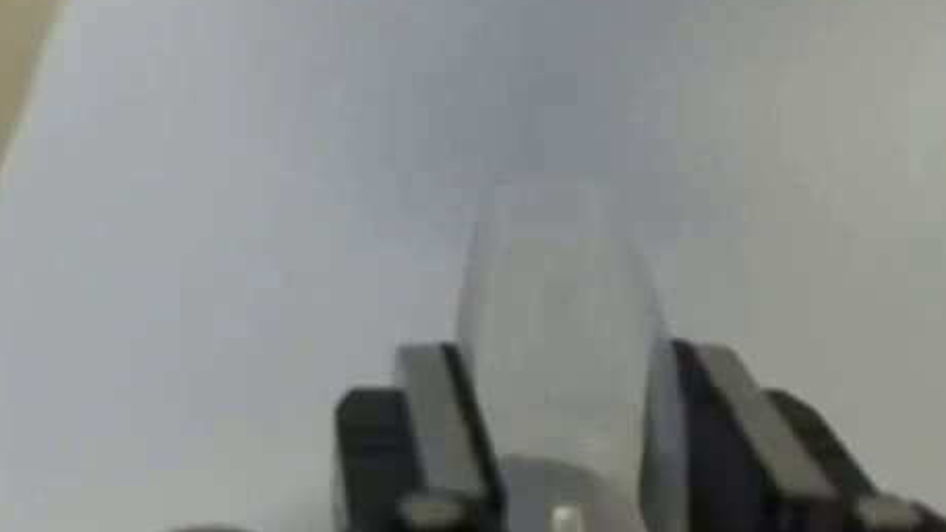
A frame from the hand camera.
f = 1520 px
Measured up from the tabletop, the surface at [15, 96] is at 0.000 metres.
